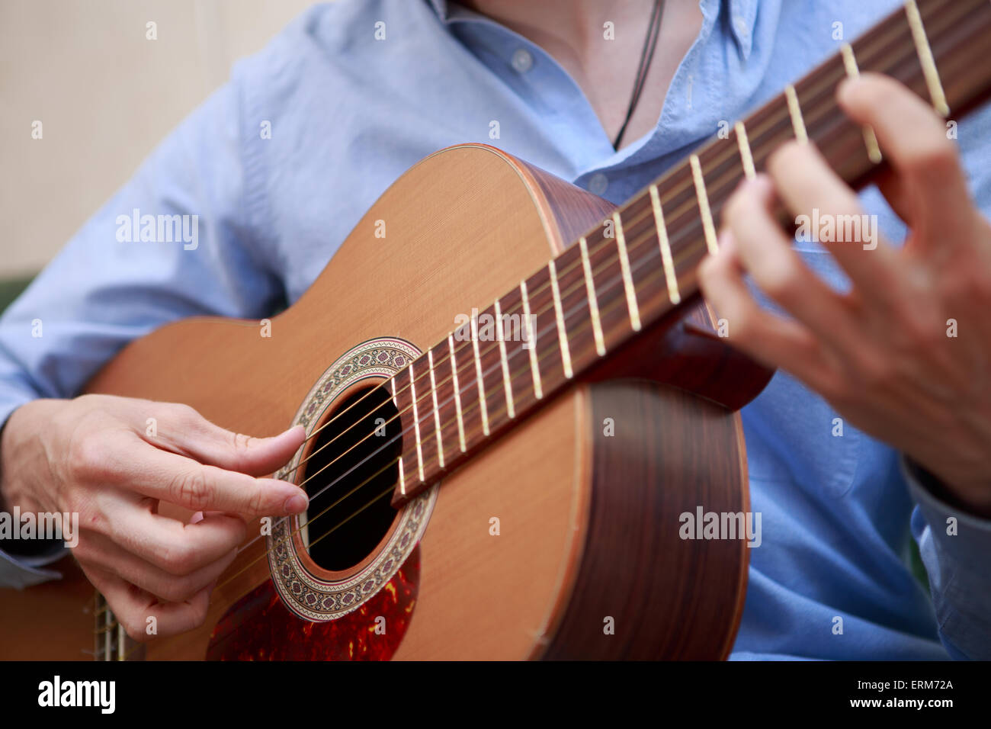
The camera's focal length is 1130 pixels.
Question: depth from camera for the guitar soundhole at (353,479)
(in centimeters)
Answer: About 57.1 centimeters.

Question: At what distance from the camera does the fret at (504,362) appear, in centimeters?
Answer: About 48.0 centimeters.

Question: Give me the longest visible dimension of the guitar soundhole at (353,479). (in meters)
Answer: About 0.093 meters.

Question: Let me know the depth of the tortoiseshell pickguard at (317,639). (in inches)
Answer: About 21.2 inches.

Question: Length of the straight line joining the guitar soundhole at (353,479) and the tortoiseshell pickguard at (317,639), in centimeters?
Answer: About 8.1 centimeters.

